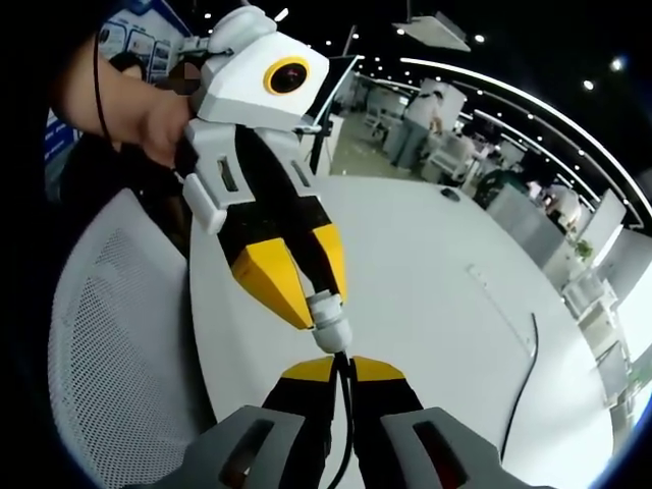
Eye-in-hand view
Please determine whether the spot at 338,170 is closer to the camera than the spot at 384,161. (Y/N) Y.
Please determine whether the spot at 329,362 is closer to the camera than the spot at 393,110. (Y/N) Y.
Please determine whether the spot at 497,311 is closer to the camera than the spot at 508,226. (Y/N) Y.
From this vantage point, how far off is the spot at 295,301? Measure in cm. Around 9.8 centimetres.
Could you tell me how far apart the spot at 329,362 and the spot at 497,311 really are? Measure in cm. Around 49.8 centimetres.
